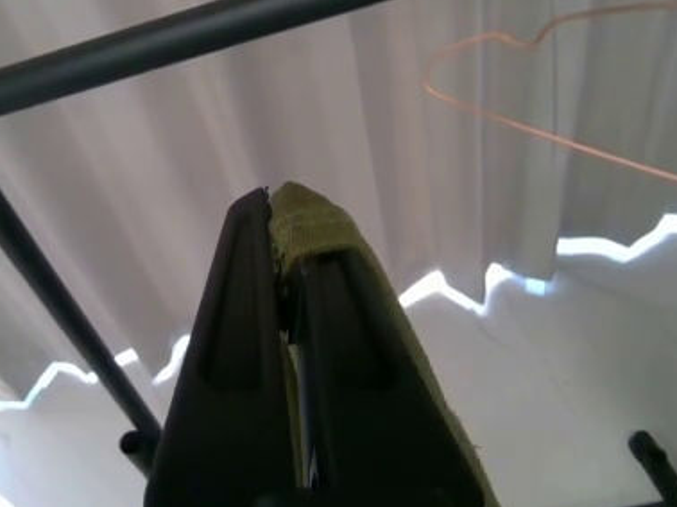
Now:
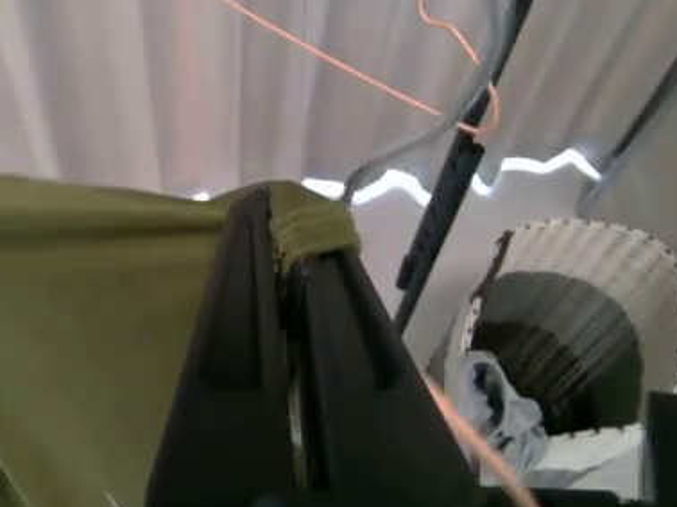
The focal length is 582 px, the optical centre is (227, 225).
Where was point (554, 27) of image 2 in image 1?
out of view
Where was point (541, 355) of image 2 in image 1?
out of view
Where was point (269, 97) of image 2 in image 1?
[511, 162]
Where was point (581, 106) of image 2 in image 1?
out of view
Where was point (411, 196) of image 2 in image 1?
out of view
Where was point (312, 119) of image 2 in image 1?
[566, 176]
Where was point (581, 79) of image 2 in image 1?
out of view
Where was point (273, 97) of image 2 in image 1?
[516, 162]
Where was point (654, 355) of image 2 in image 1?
out of view
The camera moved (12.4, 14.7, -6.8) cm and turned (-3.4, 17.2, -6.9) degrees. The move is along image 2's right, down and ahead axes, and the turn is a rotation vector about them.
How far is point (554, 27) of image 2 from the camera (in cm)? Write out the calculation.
Match in image 1: out of view, so can't triangulate
Depth by eye: about 135.5 cm
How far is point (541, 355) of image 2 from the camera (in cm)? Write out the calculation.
Match in image 1: out of view, so can't triangulate
Depth by eye: about 123.1 cm
